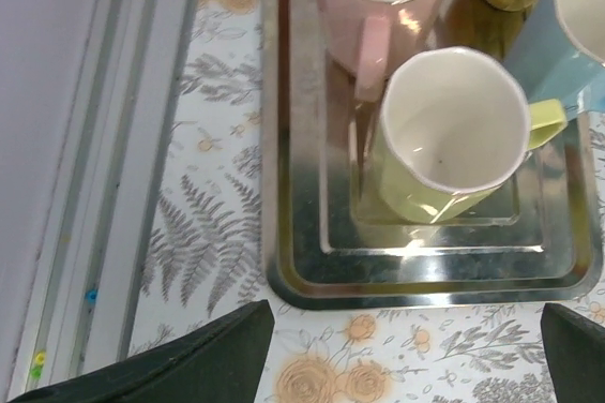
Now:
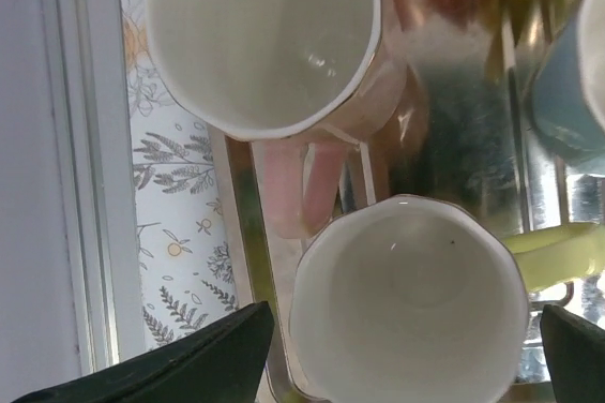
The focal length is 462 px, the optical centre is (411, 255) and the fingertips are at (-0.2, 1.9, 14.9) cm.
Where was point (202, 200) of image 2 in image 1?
[240, 111]
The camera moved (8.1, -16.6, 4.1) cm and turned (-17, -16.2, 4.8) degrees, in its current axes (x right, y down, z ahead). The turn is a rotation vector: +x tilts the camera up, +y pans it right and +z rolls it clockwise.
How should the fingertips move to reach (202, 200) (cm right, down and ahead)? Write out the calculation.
In image 1: (240, 111)
Lens distortion: small
With the camera's turn undone = (240, 111) rotated by (17, 16.2, -4.8) degrees = (347, -32)
Parallax in y = -32 - 200 = -232 px
Pixels from centre = -32 - 255 = -287 px
Depth = (focal length · move down - pixels from centre · move ahead) / parallax = (462 · (-16.6) - (-287) · 4.1) / (-232) = (-7669.2 - (-1176.7)) / (-232) = -6492.5 / (-232) = 28.0 cm
Right of the camera = (x - centre x) · depth / focal length = (202 - 411) · 28.0 / 462 = -12.7 cm
Down from the camera = (y - centre y) · depth / focal length = (200 - 255) · 28.0 / 462 = -3.3 cm
From the fingertips = (right, down, depth) - fingertips = (-12.7, -3.3, 28.0) - (-0.2, 1.9, 14.9) = (-12.5, -5.2, 13.1) cm
If I closed now, would that point be between the fingertips? no
